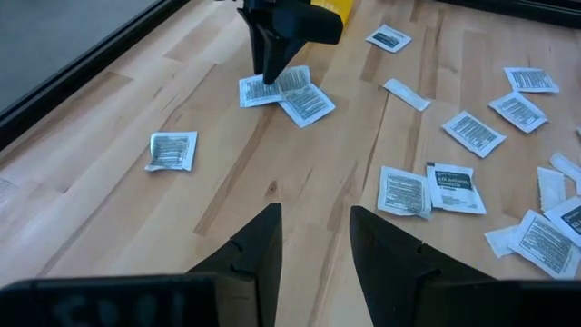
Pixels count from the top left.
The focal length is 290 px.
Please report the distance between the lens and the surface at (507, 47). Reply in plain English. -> Looks like 44.8 centimetres.
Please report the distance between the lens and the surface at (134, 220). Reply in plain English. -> Looks like 26.2 centimetres.
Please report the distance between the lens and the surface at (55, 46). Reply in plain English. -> Looks like 185.9 centimetres.
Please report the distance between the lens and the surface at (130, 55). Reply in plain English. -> Looks like 40.1 centimetres.
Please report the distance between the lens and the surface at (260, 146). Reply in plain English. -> Looks like 31.7 centimetres.
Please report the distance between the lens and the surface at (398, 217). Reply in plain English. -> Looks like 27.3 centimetres.
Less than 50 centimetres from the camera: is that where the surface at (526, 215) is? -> Yes.
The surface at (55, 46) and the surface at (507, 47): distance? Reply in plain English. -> That's roughly 239.5 centimetres.
